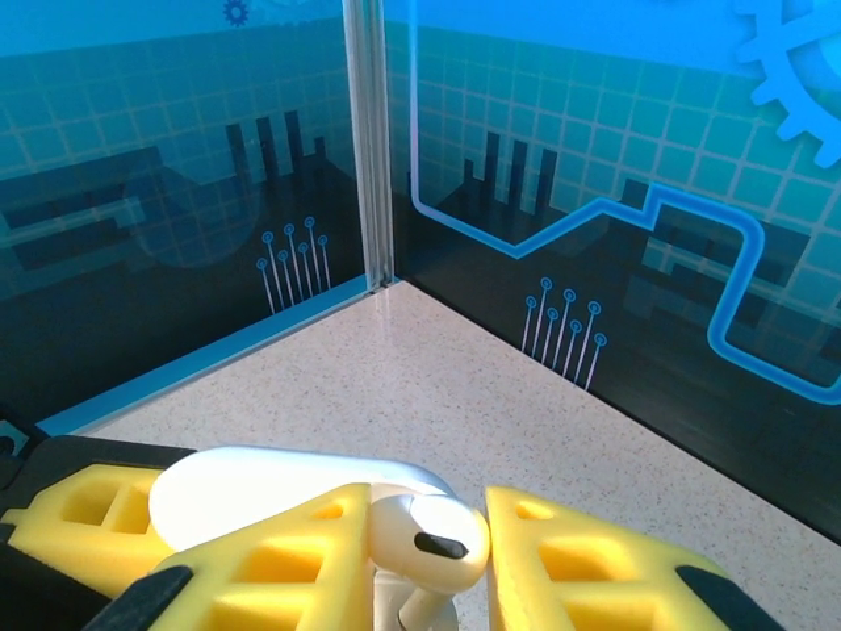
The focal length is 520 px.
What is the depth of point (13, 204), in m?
0.549
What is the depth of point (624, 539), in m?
0.069
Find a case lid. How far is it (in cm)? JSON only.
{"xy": [263, 480], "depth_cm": 9.6}
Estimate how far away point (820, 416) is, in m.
0.488
